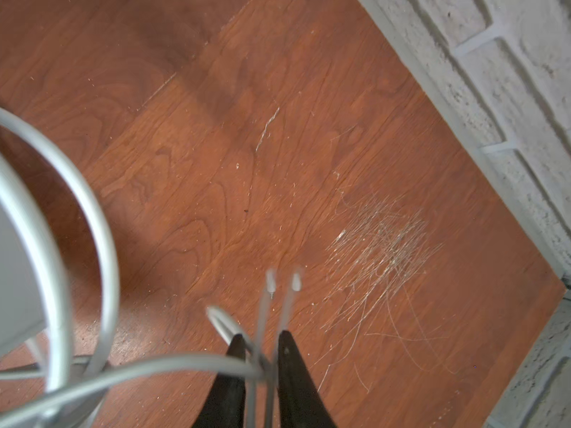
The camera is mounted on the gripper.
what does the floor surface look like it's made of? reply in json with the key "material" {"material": "wood"}
how much farther is point 545,382 compared to point 395,80
I need it in centimetres. Round it. Leave out the unit. 11
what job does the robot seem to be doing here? it seems to be grabbing or moving a white wire-framed object.
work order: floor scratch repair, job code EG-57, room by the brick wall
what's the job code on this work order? EG-57
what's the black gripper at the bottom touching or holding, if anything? seemingly a white wire-like piece
